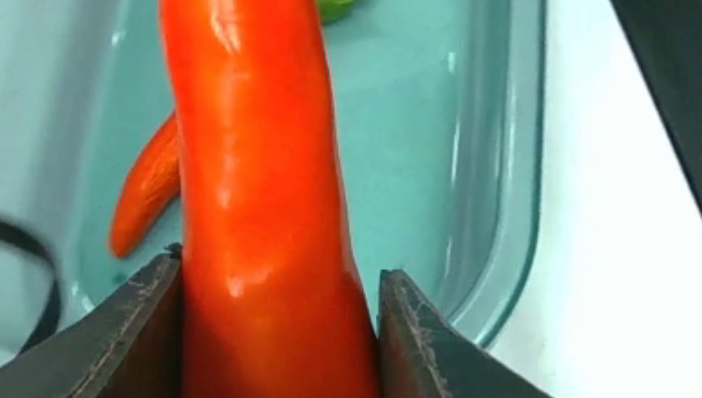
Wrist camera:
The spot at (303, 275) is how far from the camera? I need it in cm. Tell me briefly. Depth: 12.1 cm.
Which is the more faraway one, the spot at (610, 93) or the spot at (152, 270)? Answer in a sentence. The spot at (610, 93) sits farther back.
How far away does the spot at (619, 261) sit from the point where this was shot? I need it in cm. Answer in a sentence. I'd say 33.8 cm.
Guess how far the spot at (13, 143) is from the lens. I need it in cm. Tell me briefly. Around 35.2 cm.
